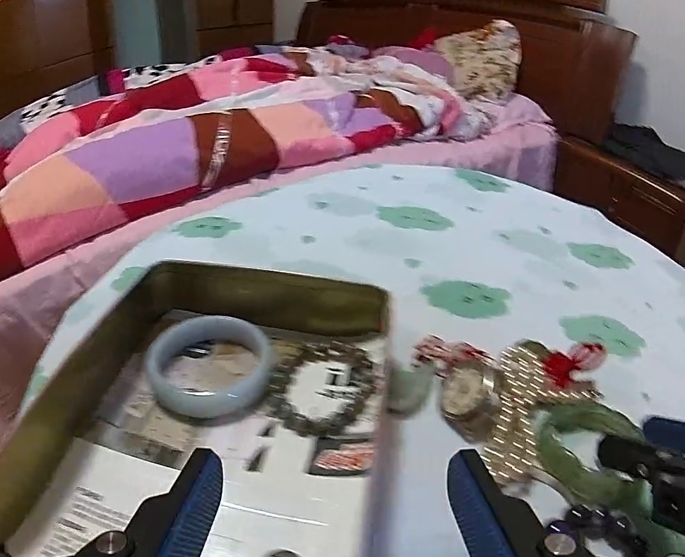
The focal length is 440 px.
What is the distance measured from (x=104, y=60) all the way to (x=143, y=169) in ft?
8.040

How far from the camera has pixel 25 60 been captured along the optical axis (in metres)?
2.072

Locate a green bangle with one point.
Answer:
[569,458]

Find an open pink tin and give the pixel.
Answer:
[11,458]

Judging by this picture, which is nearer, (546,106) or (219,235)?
(219,235)

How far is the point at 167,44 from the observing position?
3.186 metres

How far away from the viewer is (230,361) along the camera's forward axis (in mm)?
247

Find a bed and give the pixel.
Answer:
(188, 154)

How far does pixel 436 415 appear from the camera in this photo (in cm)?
22.2

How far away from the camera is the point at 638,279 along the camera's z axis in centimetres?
33.6

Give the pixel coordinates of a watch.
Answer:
[463, 398]

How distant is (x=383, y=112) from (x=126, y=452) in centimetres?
111.9

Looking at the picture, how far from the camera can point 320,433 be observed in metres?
0.205

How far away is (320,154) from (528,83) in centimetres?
105.5

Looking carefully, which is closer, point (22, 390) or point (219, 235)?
point (219, 235)

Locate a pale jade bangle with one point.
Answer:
[210, 367]

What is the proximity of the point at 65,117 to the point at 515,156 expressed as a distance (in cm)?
127.5

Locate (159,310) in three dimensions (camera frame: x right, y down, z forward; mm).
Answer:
(-121, 19, 268)

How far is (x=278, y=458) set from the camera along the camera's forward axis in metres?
0.192

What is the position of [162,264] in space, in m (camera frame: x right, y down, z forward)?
(-0.111, -0.011, 0.255)

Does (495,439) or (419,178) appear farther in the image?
(419,178)

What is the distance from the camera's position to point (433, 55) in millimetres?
1497

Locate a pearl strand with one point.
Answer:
(516,415)
